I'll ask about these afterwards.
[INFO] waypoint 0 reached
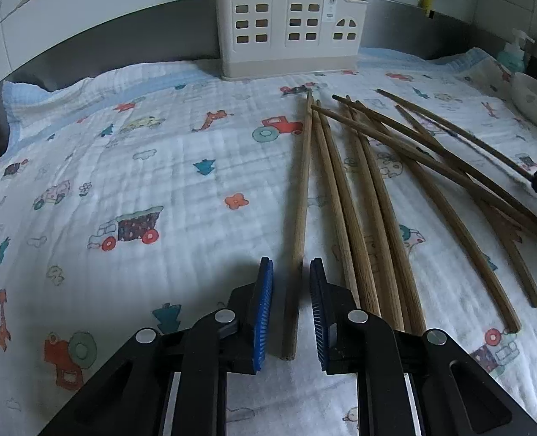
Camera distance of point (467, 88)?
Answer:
0.293 meters
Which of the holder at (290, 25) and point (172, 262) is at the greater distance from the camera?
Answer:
the holder at (290, 25)
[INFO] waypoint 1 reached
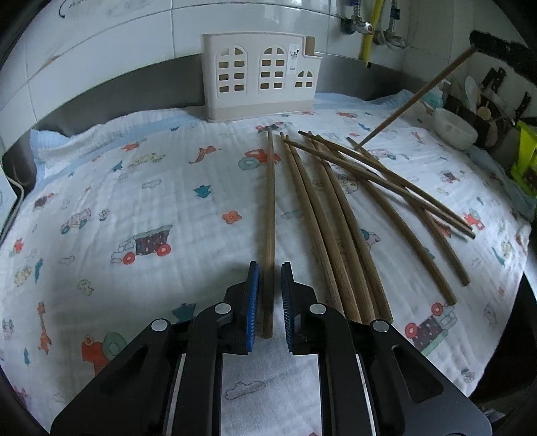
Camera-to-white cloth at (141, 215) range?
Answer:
0.155 meters
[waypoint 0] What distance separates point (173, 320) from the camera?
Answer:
0.114 meters
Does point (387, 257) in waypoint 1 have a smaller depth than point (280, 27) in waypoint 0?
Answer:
yes
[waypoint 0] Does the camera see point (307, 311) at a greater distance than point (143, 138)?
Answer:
no
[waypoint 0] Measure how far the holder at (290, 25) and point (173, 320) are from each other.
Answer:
0.303 meters
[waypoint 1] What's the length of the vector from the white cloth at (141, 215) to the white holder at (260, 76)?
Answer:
0.245 meters
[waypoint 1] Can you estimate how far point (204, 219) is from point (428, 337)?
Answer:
0.186 meters
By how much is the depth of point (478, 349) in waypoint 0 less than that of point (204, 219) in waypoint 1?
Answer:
0.067 meters
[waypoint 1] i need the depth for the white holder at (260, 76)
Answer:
0.251 meters
